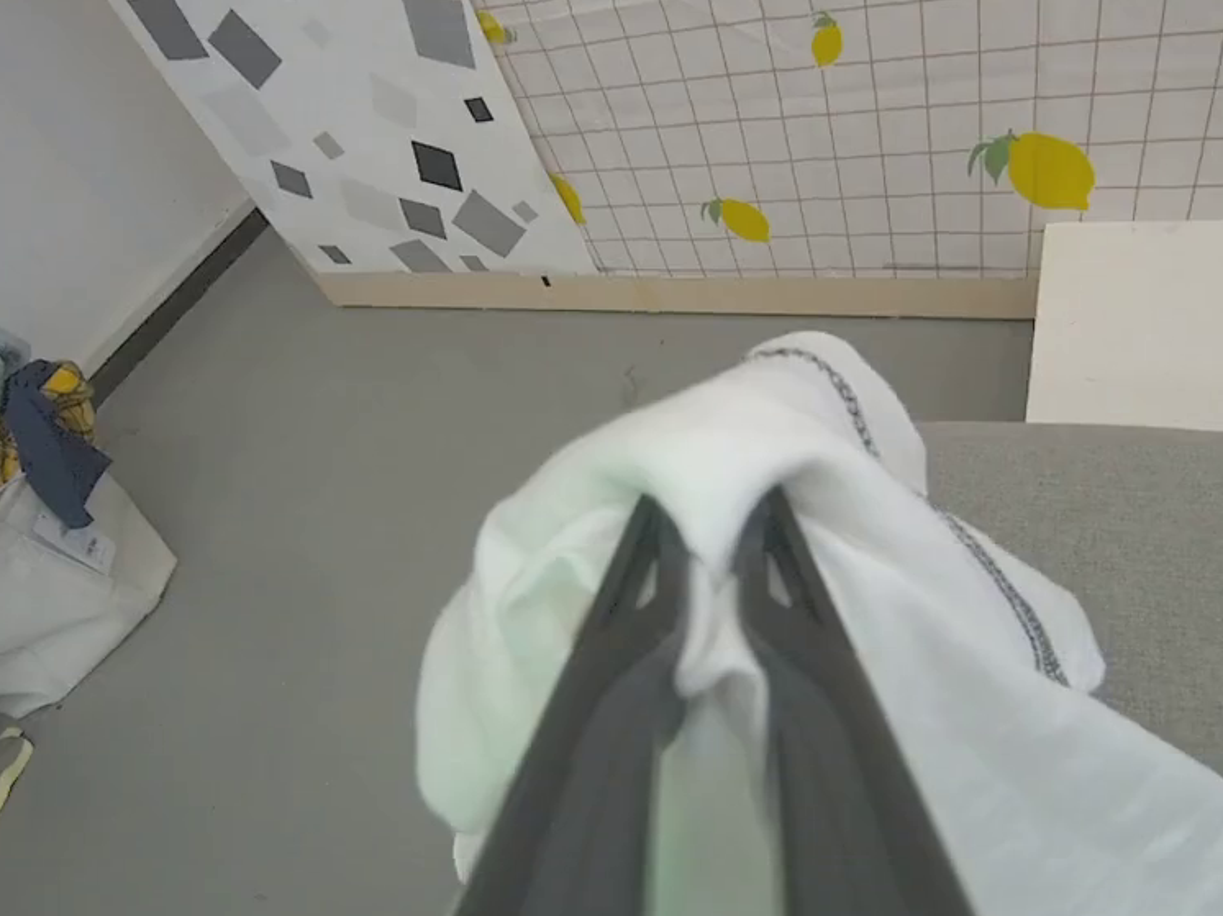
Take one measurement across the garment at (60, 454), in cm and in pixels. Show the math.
Real span ≈ 16.3 cm
Edges: (15, 375), (86, 500)
Span in pixels = √((86 - 15)² + (500 - 375)²) = 144 px
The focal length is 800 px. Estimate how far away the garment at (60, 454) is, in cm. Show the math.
Depth = focal length · real span / span in pixels = 800 · 16.3 / 144 = 90.6 cm
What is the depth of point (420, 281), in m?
1.239
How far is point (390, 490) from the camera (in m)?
1.075
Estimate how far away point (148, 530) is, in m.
1.103
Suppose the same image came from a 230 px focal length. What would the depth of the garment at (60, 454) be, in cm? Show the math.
Depth = focal length · real span / span in pixels = 230 · 16.3 / 144 = 26.0 cm
